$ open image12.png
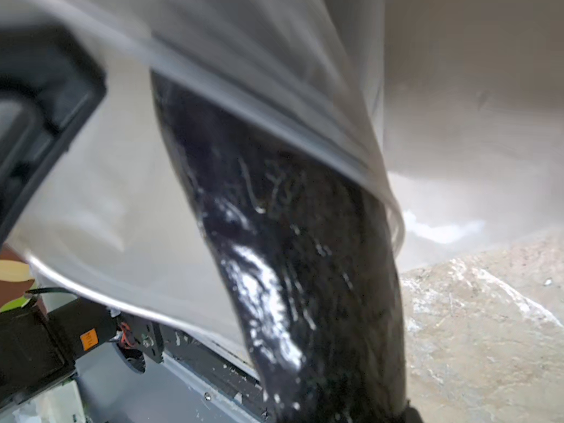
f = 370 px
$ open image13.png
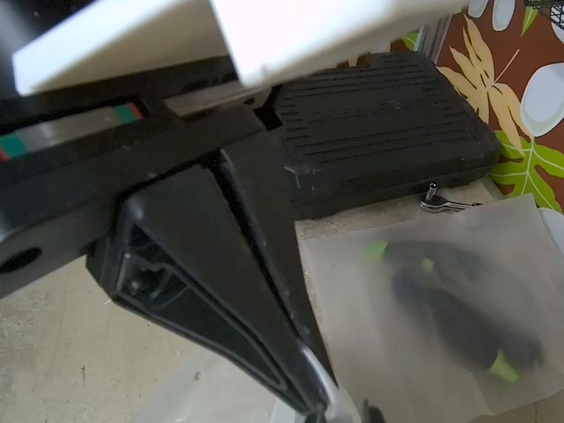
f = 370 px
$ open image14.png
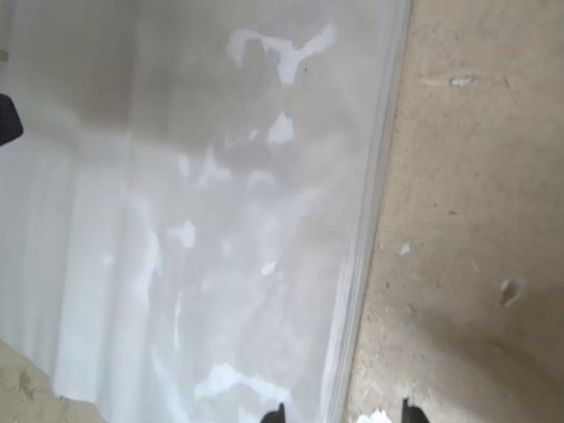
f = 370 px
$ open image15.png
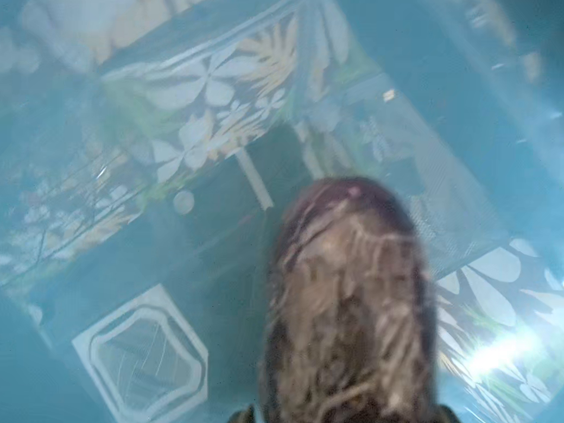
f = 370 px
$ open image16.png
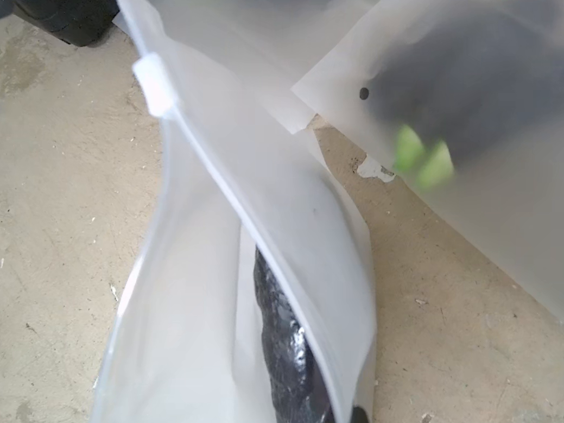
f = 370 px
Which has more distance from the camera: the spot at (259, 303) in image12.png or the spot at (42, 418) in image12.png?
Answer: spot at (42, 418) in image12.png
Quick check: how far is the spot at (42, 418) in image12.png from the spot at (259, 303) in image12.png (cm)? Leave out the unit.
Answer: 89.4
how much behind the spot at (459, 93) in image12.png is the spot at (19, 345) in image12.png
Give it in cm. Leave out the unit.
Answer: 28.0
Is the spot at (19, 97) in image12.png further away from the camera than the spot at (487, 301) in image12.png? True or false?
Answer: false
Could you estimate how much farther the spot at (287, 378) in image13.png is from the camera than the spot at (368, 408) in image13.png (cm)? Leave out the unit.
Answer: 2.2
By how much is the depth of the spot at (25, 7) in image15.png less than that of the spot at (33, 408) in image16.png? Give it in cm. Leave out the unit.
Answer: 21.3
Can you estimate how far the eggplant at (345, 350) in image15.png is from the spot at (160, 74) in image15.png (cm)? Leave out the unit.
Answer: 9.4
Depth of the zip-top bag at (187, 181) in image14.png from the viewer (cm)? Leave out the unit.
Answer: 20.2
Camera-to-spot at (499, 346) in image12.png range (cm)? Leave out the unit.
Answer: 17.9
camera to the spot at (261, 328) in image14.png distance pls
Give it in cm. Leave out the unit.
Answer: 17.0
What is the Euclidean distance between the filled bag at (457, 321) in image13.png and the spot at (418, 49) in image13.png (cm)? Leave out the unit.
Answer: 52.1
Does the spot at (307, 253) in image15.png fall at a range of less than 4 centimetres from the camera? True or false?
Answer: false
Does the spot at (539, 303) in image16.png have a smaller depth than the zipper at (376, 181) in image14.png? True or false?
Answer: false
